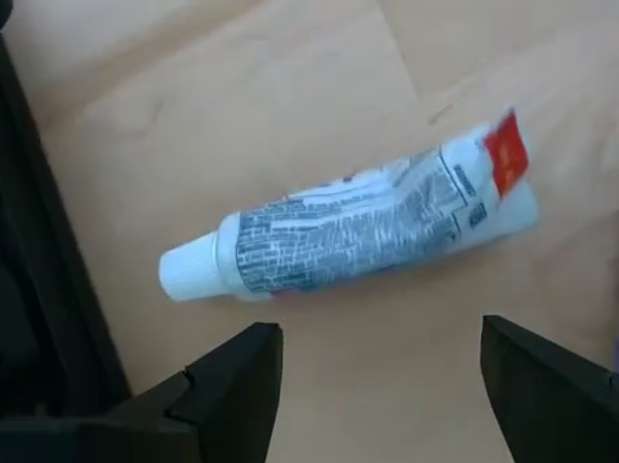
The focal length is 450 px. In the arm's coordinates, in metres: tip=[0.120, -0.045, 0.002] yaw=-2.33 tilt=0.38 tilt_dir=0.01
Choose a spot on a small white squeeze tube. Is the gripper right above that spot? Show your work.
Small white squeeze tube: pixel (349, 219)
Where the gripper would land: (395, 310)
Offset right in the picture ≈ -0.009 m
Offset up in the picture ≈ 0.027 m
Picture right, in the arm's axes = (cos(yaw), sin(yaw)) = (cos(-2.33), sin(-2.33)) = (-0.688, -0.725)
Picture up, in the arm's axes = (-sin(yaw), cos(yaw)) = (0.725, -0.688)
Move = offset right × picture right + offset up × picture up = -0.009 × (-0.688, -0.725) + 0.027 × (0.725, -0.688) = (0.026, -0.012) m
New position = tip + move = (0.120, -0.045) + (0.026, -0.012) = (0.146, -0.057) m
Distance to move = √(0.026² + (-0.012)²) = 0.029 m
Lined up (within 0.02 m)? 0.029 ≥ 0.02, so no
